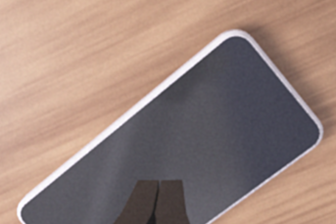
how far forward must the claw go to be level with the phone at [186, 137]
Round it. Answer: Roughly 6 centimeters.
